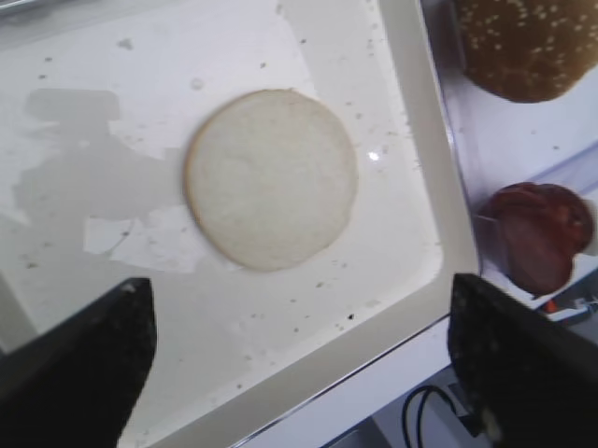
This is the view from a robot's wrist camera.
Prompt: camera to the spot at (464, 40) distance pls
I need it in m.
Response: It's 0.246 m away.

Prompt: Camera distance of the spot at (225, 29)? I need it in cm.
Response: 22.8 cm, roughly.

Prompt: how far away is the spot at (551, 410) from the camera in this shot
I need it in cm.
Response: Looks like 7.6 cm.

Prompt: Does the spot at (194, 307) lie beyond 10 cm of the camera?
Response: yes

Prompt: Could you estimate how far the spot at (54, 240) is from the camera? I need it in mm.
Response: Around 214 mm.

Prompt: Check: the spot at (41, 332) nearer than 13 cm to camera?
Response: no

